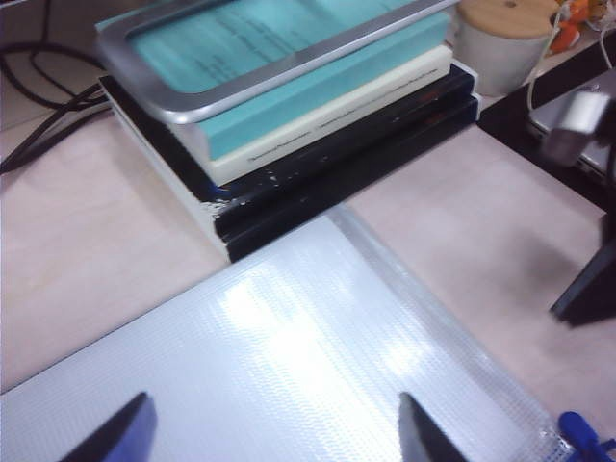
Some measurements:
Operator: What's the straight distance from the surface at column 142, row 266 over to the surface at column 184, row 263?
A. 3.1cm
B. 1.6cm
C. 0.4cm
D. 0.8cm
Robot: A
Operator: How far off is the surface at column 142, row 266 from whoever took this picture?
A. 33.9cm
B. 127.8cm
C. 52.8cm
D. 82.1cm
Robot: A
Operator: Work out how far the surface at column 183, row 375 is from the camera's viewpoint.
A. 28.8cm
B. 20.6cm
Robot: A
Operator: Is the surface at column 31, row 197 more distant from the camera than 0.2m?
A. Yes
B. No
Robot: A
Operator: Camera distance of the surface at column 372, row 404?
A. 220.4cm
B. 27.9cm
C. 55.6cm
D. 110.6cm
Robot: B
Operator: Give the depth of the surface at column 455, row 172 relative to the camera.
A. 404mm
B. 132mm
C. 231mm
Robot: A
